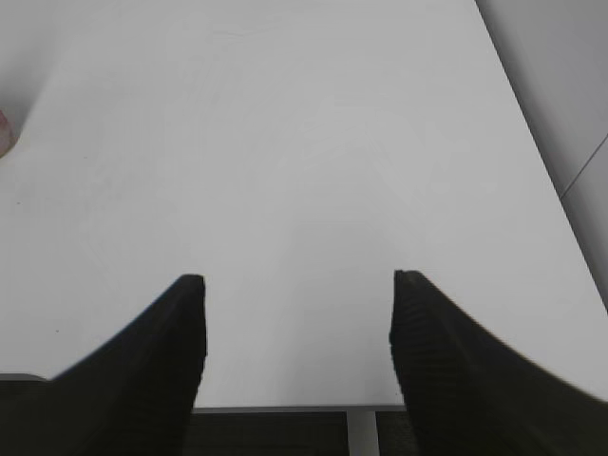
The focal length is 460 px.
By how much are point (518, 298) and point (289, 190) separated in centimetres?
21.2

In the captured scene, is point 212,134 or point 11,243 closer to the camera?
point 11,243

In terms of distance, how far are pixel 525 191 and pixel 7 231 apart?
460 millimetres

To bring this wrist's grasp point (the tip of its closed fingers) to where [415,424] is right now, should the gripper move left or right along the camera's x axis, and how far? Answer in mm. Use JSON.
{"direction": "right", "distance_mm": 25}

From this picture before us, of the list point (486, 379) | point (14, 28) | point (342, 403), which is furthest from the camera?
point (14, 28)

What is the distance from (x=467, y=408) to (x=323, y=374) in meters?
0.277

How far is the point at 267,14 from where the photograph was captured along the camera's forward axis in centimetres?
58.6

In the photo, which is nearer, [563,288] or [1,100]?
[563,288]

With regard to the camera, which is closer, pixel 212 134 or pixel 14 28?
pixel 212 134

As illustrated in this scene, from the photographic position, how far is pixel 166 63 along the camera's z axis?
1.736 ft

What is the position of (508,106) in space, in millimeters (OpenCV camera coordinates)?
(216, -110, 500)

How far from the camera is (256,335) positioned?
352 millimetres

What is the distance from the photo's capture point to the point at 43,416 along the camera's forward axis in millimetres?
64

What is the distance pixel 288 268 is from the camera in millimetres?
384

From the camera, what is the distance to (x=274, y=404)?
0.324m

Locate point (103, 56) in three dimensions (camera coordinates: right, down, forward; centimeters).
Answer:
(-23.0, -17.5, 53.3)

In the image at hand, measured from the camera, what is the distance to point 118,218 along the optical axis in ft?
1.342

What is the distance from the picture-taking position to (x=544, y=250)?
0.399m

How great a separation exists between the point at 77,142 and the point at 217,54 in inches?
7.24

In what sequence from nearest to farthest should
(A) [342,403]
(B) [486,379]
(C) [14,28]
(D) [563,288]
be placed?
1. (B) [486,379]
2. (A) [342,403]
3. (D) [563,288]
4. (C) [14,28]

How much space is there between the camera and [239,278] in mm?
378

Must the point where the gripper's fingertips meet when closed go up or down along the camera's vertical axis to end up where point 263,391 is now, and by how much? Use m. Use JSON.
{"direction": "down", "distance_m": 0.102}

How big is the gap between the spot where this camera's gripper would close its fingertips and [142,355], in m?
0.049

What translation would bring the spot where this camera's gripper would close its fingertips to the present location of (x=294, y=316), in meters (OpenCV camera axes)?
(-0.008, 0.057, 0.239)

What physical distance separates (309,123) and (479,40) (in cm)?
25.2

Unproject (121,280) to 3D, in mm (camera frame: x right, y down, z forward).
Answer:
(-148, 56, 375)

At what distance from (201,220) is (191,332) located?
0.313 metres
